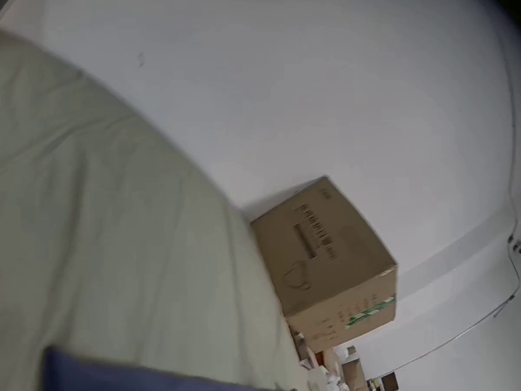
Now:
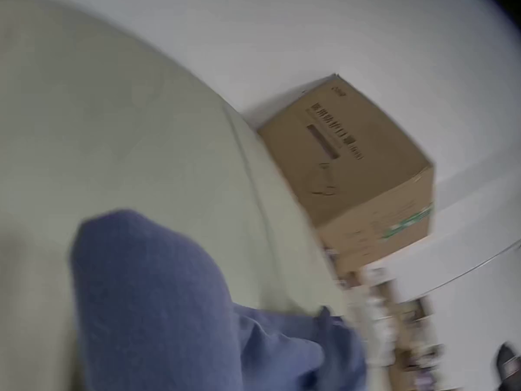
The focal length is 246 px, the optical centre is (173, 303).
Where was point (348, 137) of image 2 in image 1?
[326, 238]
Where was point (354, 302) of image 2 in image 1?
[314, 379]
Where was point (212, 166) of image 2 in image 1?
[213, 286]
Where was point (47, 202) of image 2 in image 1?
[138, 328]
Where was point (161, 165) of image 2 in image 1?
[185, 295]
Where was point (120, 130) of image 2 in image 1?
[165, 270]
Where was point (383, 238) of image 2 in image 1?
[348, 324]
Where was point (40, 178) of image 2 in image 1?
[134, 313]
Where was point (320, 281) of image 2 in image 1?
[283, 364]
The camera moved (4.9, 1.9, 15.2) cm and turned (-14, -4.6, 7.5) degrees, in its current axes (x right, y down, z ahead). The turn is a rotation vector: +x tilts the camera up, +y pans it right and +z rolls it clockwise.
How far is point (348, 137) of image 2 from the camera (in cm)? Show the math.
Match in image 1: (326, 238)
Lens distortion: too large to triangulate
Depth ≈ 58.1 cm
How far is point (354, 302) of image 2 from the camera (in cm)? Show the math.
Match in image 1: (314, 379)
Lens distortion: too large to triangulate
Depth ≈ 67.1 cm
